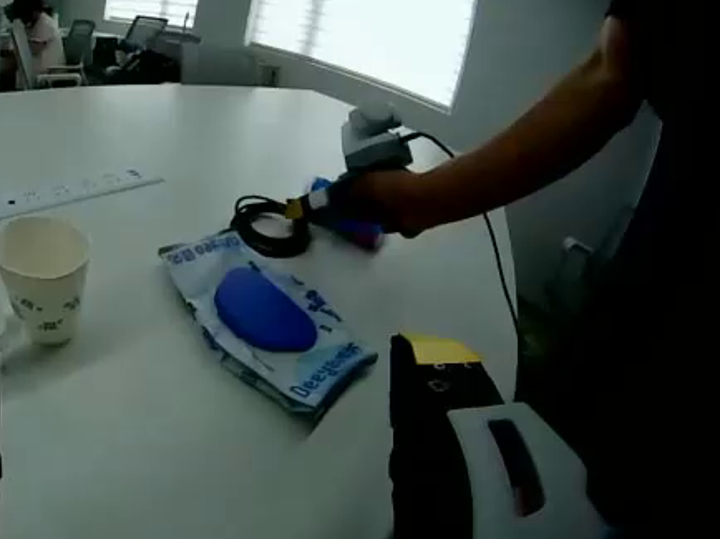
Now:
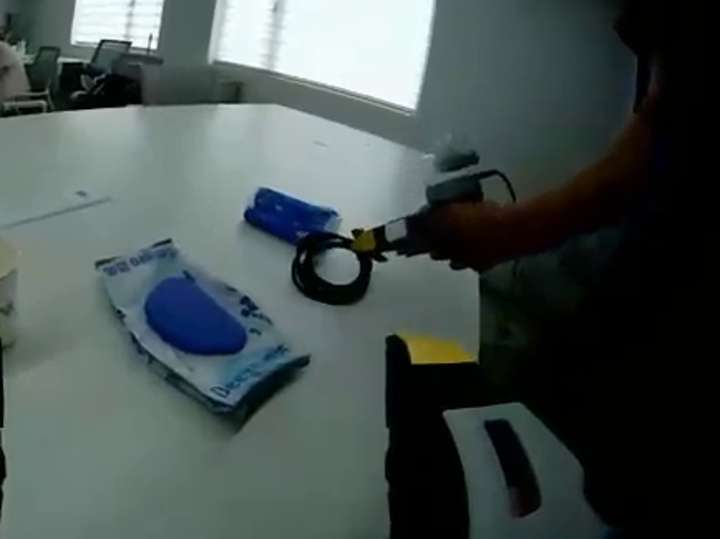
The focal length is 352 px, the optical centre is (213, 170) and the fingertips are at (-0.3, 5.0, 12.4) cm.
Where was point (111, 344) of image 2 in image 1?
[180, 337]
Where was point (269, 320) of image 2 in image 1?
[337, 317]
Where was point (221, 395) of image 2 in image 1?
[301, 395]
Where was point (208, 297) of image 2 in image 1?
[277, 290]
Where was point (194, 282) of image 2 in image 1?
[261, 274]
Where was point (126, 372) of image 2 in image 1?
[198, 367]
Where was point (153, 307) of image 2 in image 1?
[223, 300]
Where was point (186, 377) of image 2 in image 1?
[265, 376]
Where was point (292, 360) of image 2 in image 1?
[363, 358]
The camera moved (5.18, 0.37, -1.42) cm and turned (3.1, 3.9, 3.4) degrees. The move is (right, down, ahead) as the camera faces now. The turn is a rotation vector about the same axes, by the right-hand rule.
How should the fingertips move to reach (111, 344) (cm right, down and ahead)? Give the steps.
In image 1: (180, 337)
Lens distortion: too large to triangulate
Depth by eye ≈ 27.1 cm
Right of the camera ≈ -8.8 cm
Down from the camera ≈ 15.1 cm
From the fingertips = (right, down, depth) - fingertips = (-8.8, 15.1, 27.1) - (-0.3, 5.0, 12.4) = (-8.5, 10.1, 14.7) cm
Between the fingers? no
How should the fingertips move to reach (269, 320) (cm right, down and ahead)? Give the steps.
In image 1: (337, 317)
Lens distortion: too large to triangulate
Depth by eye ≈ 31.2 cm
Right of the camera ≈ 5.4 cm
Down from the camera ≈ 14.4 cm
From the fingertips = (right, down, depth) - fingertips = (5.4, 14.4, 31.2) - (-0.3, 5.0, 12.4) = (5.7, 9.4, 18.8) cm
Between the fingers? no
